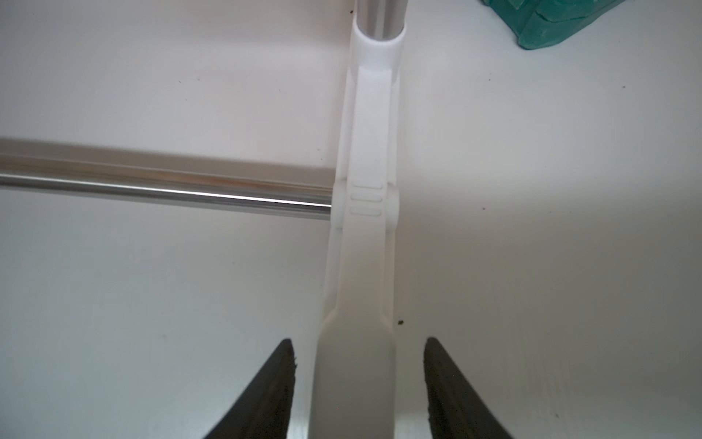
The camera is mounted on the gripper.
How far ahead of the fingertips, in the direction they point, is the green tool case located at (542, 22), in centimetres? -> I'd say 15.6 centimetres.
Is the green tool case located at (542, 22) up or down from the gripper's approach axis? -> It's up.
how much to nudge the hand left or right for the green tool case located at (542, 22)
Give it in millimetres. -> Approximately 132 millimetres to the right.
